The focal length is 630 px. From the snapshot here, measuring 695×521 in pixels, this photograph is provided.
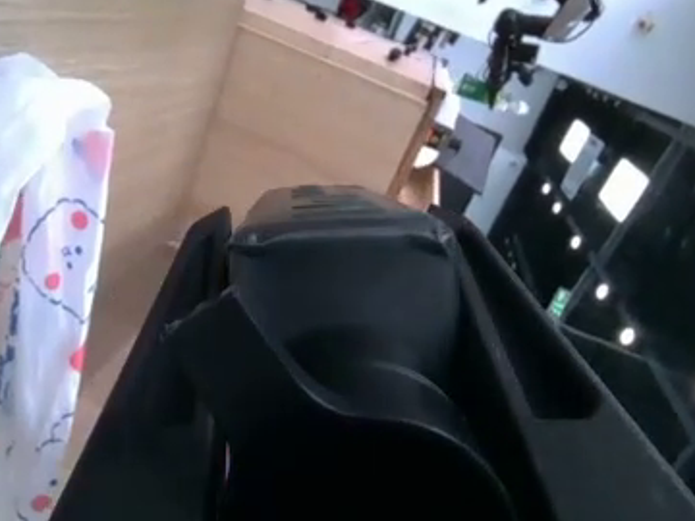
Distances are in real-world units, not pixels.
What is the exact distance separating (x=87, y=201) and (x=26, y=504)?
0.782 feet

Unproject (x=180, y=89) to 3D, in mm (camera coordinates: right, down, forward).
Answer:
(-181, -184, 657)

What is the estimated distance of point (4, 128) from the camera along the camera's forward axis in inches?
10.01

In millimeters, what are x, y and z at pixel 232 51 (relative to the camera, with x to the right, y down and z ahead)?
(-146, -264, 778)

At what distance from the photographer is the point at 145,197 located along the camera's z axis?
685 mm

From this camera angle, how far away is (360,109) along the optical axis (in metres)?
0.788

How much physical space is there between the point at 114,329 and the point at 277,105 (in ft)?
1.152

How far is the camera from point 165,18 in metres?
0.551

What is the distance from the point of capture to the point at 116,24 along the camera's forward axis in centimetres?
46.9

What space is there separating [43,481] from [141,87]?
13.76 inches

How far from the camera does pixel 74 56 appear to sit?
1.411 ft

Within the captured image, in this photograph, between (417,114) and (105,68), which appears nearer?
(105,68)

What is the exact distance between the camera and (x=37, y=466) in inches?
16.76

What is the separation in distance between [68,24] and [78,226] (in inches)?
5.72

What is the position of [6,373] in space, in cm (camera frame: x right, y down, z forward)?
(-23.4, 7.8, 40.4)

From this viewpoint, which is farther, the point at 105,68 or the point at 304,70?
the point at 304,70

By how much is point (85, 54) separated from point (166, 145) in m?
0.246

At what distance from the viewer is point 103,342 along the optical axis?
0.740 metres

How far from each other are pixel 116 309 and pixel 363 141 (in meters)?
0.373

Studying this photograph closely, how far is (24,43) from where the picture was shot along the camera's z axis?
1.212ft
